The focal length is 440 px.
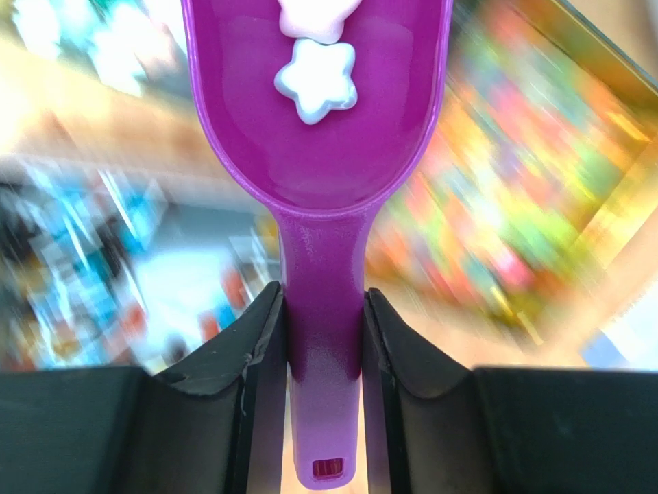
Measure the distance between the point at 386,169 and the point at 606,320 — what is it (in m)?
0.40

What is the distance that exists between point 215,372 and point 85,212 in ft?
0.66

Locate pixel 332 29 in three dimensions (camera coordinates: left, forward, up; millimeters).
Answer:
(-1, 97, 48)

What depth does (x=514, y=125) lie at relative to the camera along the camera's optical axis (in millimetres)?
281

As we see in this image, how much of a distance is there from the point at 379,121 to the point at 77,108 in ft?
0.62

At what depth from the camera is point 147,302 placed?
0.28 meters

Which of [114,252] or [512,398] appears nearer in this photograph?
[512,398]

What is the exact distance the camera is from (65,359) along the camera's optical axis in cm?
26.7

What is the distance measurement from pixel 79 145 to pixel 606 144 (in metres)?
0.34

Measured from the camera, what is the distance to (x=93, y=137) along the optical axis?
0.23 m

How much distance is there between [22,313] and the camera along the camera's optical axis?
249mm

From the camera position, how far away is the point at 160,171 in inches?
9.61

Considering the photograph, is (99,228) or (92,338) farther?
(92,338)

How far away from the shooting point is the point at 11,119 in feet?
0.72

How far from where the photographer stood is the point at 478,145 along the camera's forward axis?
11.00 inches

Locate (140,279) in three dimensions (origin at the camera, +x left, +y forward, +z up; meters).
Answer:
(0.115, 0.269, -0.020)

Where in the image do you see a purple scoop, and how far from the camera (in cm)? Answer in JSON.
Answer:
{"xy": [322, 124], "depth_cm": 10.4}

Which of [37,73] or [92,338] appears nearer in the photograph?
[37,73]
